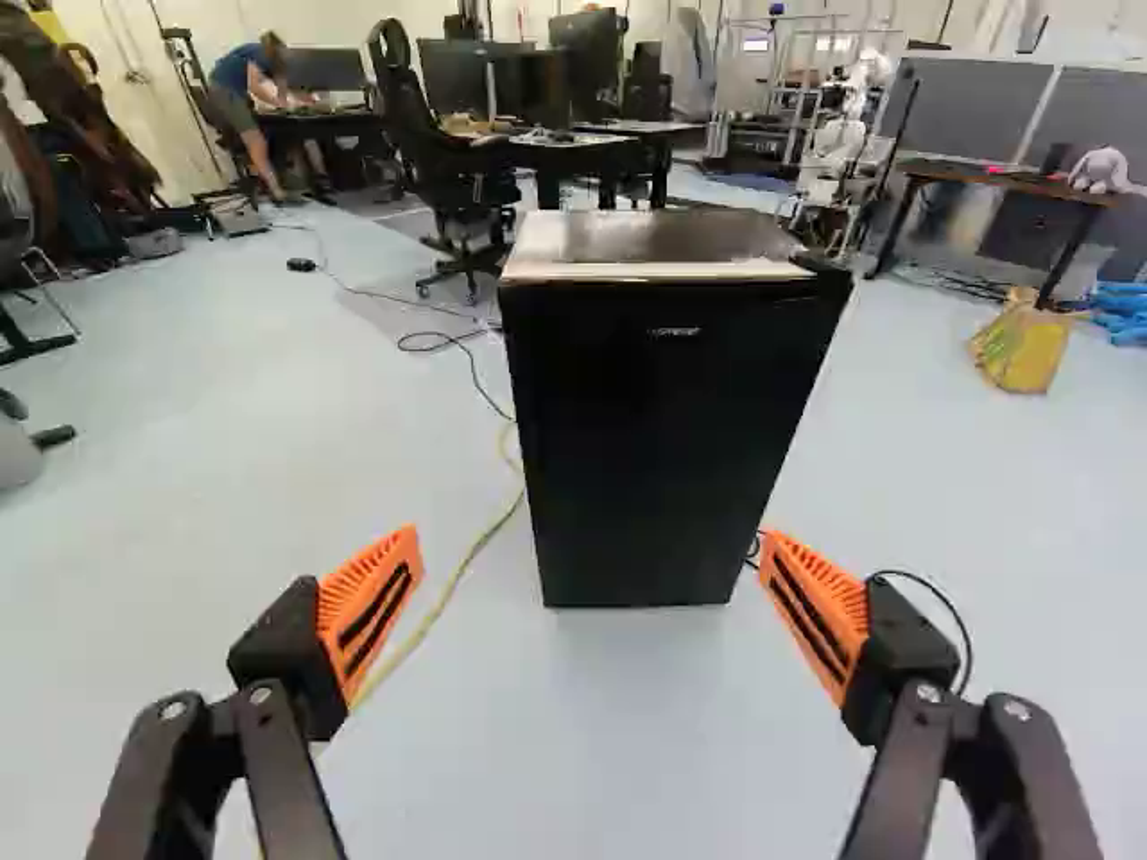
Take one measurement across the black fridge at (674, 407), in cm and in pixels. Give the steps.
Real size ≈ 45.4 cm
Endpoints: (514, 410), (805, 406)
Size in the image = √((805 - 514)² + (410 - 406)²) = 291 px
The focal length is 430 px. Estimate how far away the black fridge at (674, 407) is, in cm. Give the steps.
Depth = focal length × real size / size in the image = 430 × 45.4 / 291 = 67.1 cm
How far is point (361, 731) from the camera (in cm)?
84.2
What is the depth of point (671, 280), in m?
0.563
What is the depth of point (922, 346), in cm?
212.5
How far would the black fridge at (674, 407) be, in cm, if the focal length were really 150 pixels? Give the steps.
Depth = focal length × real size / size in the image = 150 × 45.4 / 291 = 23.4 cm
